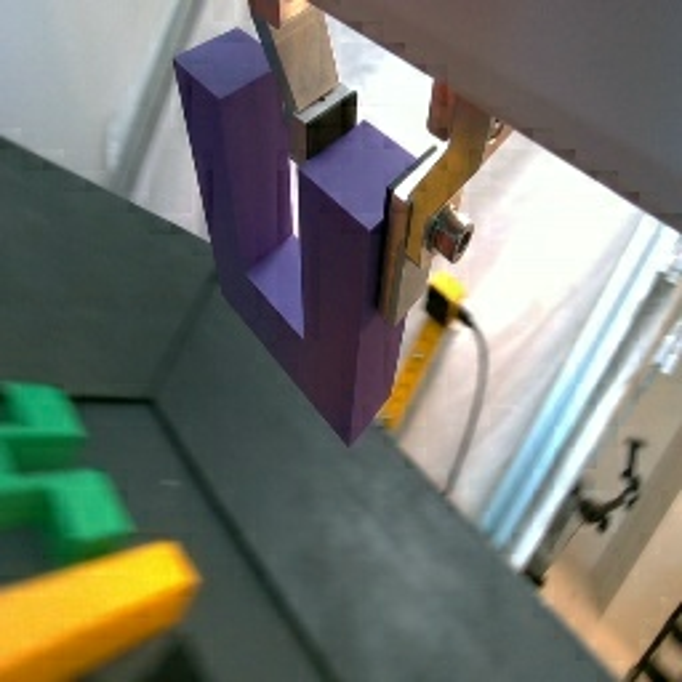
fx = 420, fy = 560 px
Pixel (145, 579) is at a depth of 32 cm.
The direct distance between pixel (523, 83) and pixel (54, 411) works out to 46 cm.
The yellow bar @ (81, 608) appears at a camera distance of 28 cm.
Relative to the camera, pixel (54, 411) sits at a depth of 40 cm.
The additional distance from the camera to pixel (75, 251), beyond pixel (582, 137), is 43 cm.
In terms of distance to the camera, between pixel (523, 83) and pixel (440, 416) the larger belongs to pixel (440, 416).
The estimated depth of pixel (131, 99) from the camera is 89 cm.
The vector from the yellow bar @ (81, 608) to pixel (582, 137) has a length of 33 cm.
